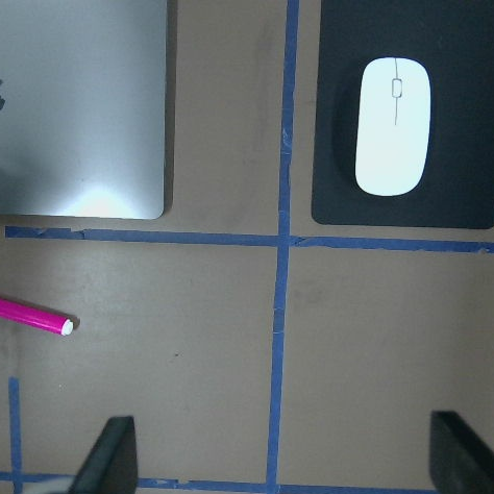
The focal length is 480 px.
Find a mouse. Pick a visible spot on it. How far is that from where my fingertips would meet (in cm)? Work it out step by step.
Where the fingertips would meet: pixel (280, 428), depth ≈ 16.0 cm
Mouse: pixel (395, 89), depth ≈ 39.3 cm
Forward = object depth − fingertip depth = 39.3 − 16.0 = 23.3 cm
Right of the fingertips ≈ 11.0 cm
Down from the fingertips ≈ -18.9 cm
Straight-line distance = √(forward² + right² + down²) = √(23.3² + 11.0² + (-18.9)²) = 32.0 cm
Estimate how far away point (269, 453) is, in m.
0.46
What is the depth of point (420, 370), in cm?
44.5
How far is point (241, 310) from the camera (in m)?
0.44
